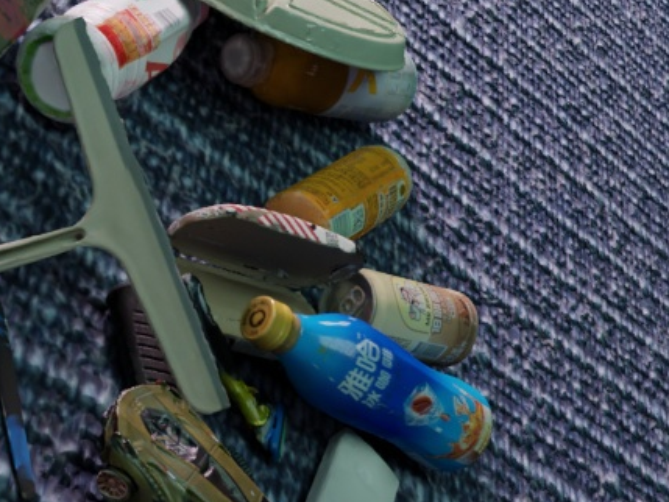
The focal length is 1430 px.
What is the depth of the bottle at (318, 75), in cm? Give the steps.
Opposite edges: (220, 65), (416, 91)
True size ≈ 15.4 cm
Size in pixels = √((416 − 220)² + (91 − 65)²) = 198 px
Depth = focal length × true size / size in pixels = 1430 × 15.4 / 198 = 111.2 cm
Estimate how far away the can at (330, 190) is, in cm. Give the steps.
Opposite edges: (276, 212), (390, 149)
True size ≈ 9.6 cm
Size in pixels = √((390 − 276)² + (212 − 149)²) = 130 px
Depth = focal length × true size / size in pixels = 1430 × 9.6 / 130 = 105.6 cm
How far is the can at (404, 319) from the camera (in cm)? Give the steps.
Opposite edges: (334, 277), (473, 345)
True size ≈ 11.2 cm
Size in pixels = √((473 − 334)² + (345 − 277)²) = 155 px
Depth = focal length × true size / size in pixels = 1430 × 11.2 / 155 = 103.3 cm
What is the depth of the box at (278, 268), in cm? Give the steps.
Opposite edges: (209, 325), (329, 229)
True size ≈ 10.0 cm
Size in pixels = √((329 − 209)² + (325 − 229)²) = 154 px
Depth = focal length × true size / size in pixels = 1430 × 10.0 / 154 = 92.9 cm
